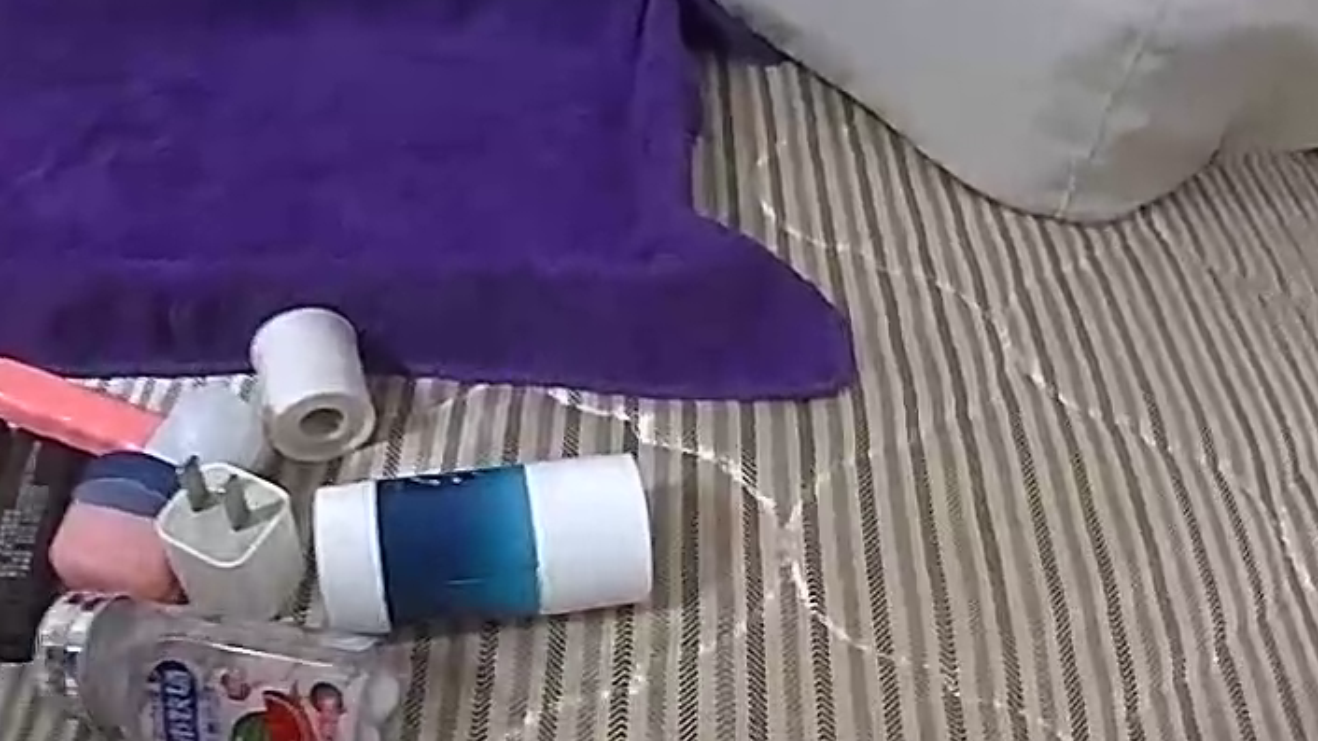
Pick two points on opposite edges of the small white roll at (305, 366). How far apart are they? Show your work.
Actual span ≈ 4.2 cm
Opposite edges: (290, 310), (331, 459)
Apparent span = √((331 - 290)² + (459 - 310)²) = 155 px
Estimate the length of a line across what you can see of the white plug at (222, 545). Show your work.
Actual span ≈ 3.3 cm
Opposite edges: (169, 562), (297, 522)
Apparent span = √((297 - 169)² + (562 - 522)²) = 134 px
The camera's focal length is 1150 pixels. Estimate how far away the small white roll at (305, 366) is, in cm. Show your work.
Distance from the camera = focal length × actual span / apparent span = 1150 × 4.2 / 155 = 31.2 cm
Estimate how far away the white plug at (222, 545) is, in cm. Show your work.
Distance from the camera = focal length × actual span / apparent span = 1150 × 3.3 / 134 = 28.3 cm
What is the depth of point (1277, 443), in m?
0.30
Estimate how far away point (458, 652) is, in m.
0.27
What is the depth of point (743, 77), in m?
0.43
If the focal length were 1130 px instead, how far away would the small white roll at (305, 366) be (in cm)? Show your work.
Distance from the camera = focal length × actual span / apparent span = 1130 × 4.2 / 155 = 30.6 cm
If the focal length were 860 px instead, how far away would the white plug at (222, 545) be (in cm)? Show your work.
Distance from the camera = focal length × actual span / apparent span = 860 × 3.3 / 134 = 21.2 cm
